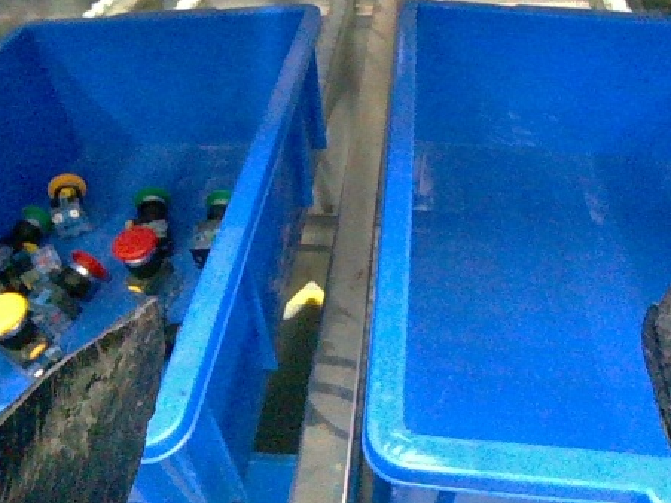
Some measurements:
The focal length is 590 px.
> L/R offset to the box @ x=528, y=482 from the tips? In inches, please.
right by 2.6 inches
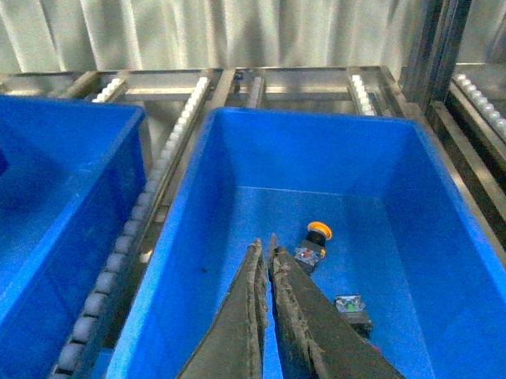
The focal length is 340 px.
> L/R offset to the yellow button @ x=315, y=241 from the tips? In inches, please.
right by 4.4 inches
